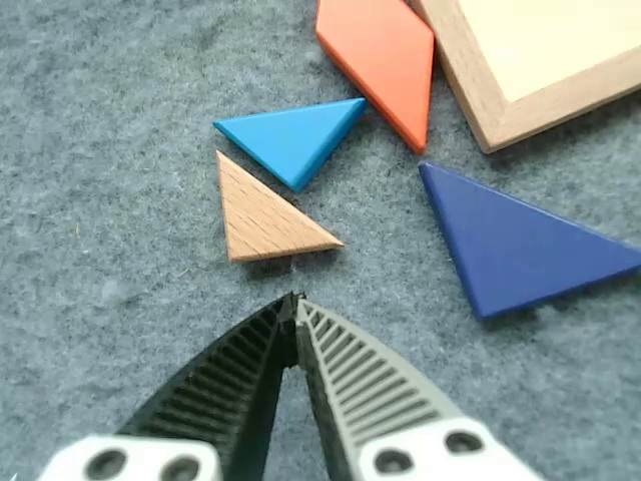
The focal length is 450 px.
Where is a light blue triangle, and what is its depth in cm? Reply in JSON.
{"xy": [290, 139], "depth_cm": 13.4}
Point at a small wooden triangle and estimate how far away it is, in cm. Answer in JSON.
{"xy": [262, 214], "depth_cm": 13.3}
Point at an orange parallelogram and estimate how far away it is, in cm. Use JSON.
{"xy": [387, 50], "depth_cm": 13.2}
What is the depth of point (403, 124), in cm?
13.0
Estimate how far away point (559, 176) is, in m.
0.13
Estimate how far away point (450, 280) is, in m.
0.13
